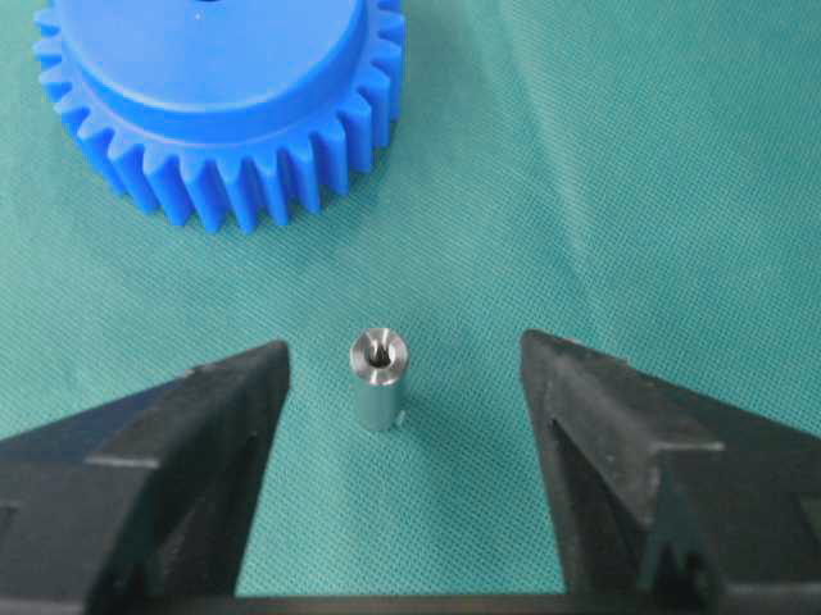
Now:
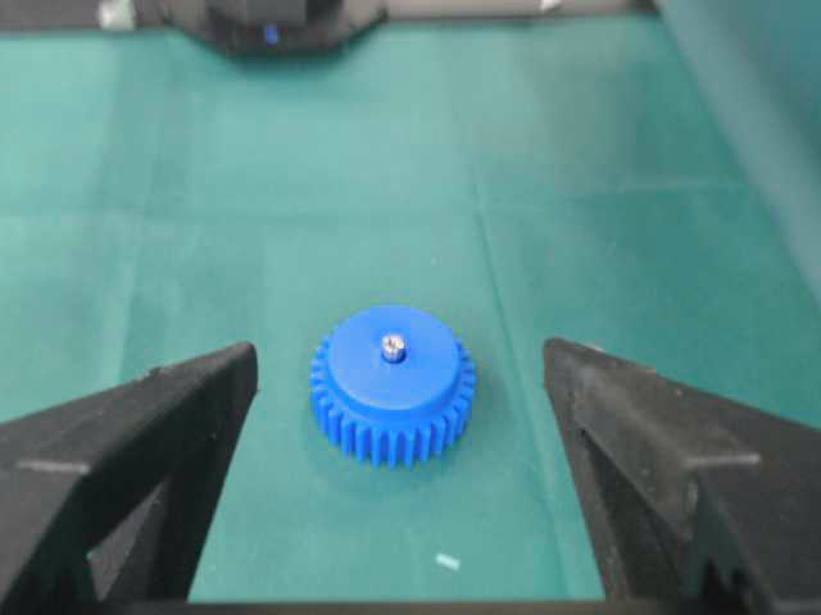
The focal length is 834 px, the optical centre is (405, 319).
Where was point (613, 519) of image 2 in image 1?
on the gripper
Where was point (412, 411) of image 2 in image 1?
[263, 109]
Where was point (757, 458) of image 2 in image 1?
on the gripper
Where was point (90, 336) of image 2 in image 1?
out of view
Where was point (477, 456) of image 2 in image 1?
[424, 188]
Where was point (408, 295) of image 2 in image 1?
out of view
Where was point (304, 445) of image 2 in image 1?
[61, 206]
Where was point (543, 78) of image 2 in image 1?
out of view
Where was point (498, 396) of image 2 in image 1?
[456, 56]
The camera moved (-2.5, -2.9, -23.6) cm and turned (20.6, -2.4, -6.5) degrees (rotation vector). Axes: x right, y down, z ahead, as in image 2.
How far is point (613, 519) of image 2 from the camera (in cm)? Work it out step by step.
Match in image 1: it moves with the camera, so can't triangulate
Depth by eye ≈ 12.7 cm
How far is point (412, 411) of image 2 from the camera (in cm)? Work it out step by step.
Match in image 1: (263, 109)
Lens distortion: small
Without the rotation = (263, 109) rotated by (-20.6, 2.4, 6.5) degrees = (309, 401)
Parallax in x = 309 - 412 = -103 px
Pixels from centre = 309 - 405 = -96 px
Depth = (focal length * move right - pixels from centre * move ahead) / parallax = (834 * (-2.5) - (-96) * (-23.6)) / (-103) = (-2085 - 2265.6) / (-103) = -4350.6 / (-103) = 42.2 cm
